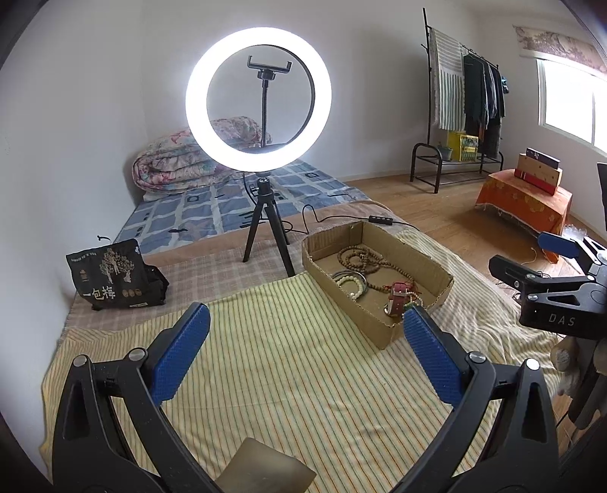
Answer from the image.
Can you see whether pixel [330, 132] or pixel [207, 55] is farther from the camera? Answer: Pixel [330, 132].
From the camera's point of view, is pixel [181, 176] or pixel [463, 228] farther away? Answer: Pixel [463, 228].
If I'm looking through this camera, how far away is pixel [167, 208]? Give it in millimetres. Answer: 910 millimetres.
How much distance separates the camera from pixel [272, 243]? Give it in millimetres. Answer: 582 millimetres.
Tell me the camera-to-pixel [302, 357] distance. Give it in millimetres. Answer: 308 millimetres.
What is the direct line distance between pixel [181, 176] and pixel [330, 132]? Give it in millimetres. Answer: 1215 millimetres.
